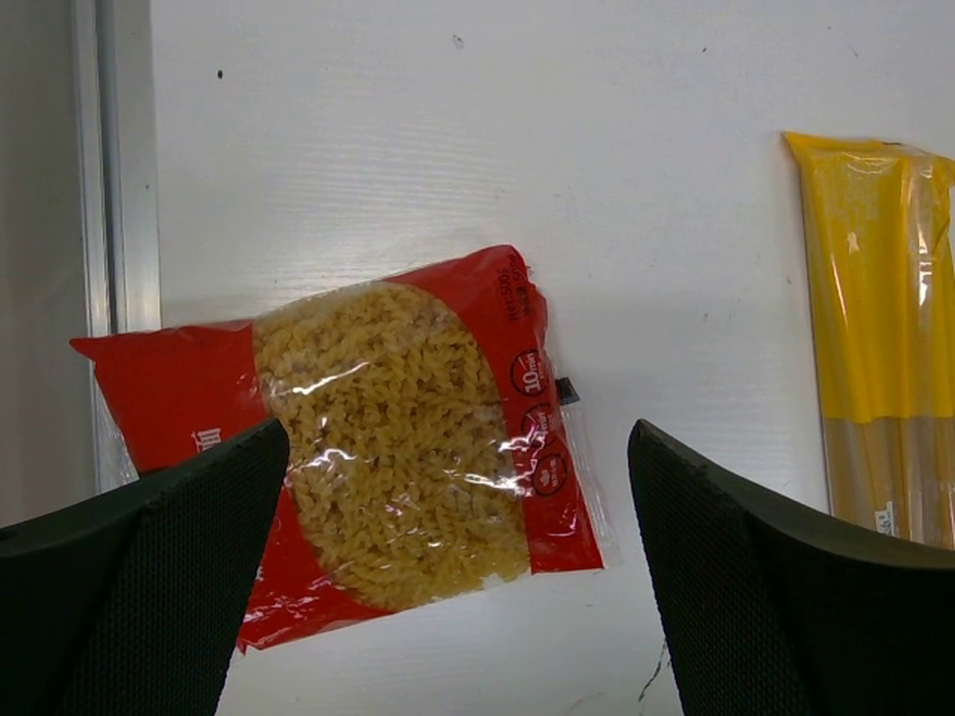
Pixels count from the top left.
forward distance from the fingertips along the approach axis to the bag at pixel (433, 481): 2.0 inches
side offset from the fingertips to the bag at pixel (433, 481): 0.6 inches left
